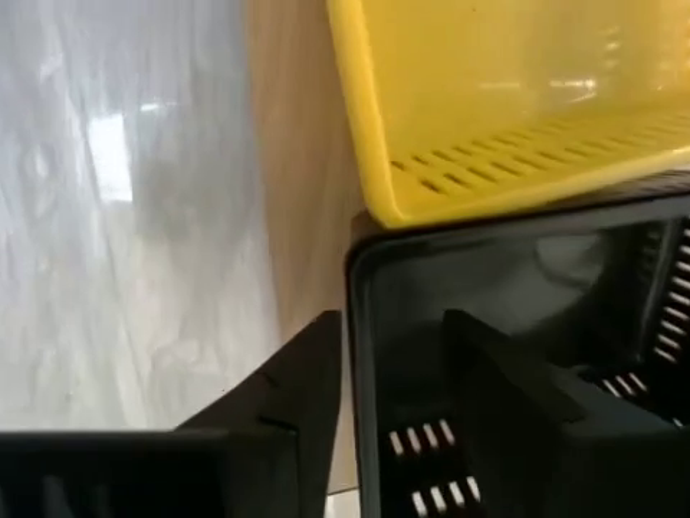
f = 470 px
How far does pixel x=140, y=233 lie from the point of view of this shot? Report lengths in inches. approx. 7.9 in
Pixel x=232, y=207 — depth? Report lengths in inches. approx. 8.1 in
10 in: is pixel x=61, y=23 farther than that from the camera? no
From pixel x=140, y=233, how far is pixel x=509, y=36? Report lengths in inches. approx. 6.9 in
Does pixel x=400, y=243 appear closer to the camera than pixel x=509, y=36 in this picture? yes
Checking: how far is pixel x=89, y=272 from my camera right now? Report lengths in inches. approx. 7.9 in
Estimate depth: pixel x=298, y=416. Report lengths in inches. approx. 2.3 in
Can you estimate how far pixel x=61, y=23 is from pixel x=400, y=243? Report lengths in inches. approx. 6.3 in
